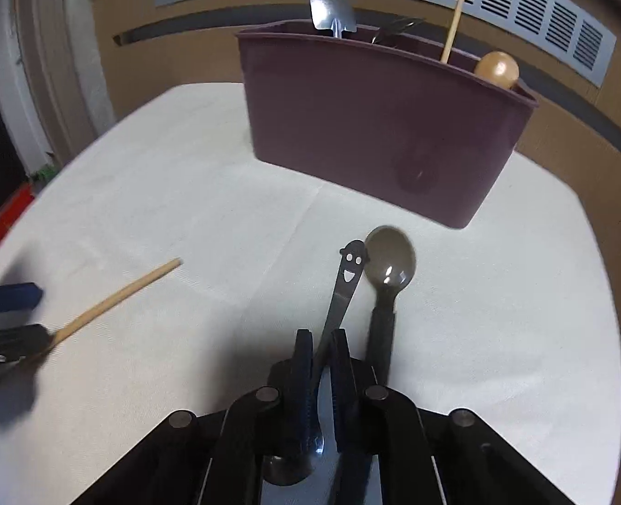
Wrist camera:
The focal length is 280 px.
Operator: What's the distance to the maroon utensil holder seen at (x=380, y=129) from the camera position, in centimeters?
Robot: about 15.4 centimeters
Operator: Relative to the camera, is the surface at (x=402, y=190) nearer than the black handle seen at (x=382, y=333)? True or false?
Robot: false
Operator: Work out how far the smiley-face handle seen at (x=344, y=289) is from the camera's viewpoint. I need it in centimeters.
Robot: about 14.7 centimeters
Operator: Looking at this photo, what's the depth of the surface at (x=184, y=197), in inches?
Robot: about 7.5 inches
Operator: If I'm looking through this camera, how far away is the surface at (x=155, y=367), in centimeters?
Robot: about 11.6 centimeters
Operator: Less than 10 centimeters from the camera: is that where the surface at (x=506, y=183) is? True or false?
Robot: false
